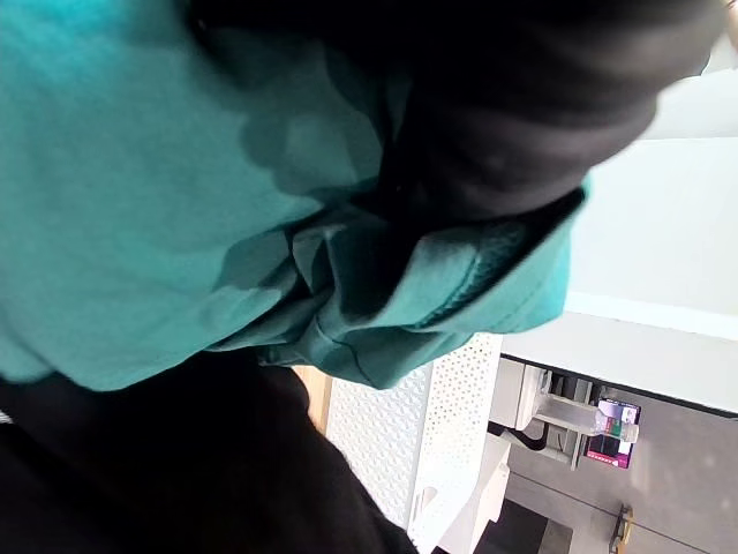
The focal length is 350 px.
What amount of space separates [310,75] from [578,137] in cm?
4.9

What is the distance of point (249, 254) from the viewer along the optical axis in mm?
84

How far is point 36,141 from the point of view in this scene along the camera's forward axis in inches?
2.51

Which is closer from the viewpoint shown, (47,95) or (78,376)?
(47,95)

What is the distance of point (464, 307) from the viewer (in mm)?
72

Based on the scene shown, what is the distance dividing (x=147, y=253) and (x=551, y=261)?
0.286 ft

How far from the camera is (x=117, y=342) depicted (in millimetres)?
90

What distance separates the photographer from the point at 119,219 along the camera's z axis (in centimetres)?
7.5

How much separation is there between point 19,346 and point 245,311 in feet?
0.182

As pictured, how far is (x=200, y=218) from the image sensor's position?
0.255ft

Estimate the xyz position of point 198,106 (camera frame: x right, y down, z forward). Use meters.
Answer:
(-0.035, -0.035, 0.067)

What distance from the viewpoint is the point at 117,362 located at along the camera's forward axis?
0.310ft

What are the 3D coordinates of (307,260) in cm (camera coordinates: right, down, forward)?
(-1.7, -0.6, 8.2)

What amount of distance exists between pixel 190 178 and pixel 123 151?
1.2cm

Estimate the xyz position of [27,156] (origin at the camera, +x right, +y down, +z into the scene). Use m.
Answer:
(-0.066, -0.024, 0.065)

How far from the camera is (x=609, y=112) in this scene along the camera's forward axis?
43mm

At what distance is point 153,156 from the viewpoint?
2.77 inches

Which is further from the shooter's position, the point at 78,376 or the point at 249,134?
the point at 78,376

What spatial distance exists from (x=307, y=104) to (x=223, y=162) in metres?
0.021
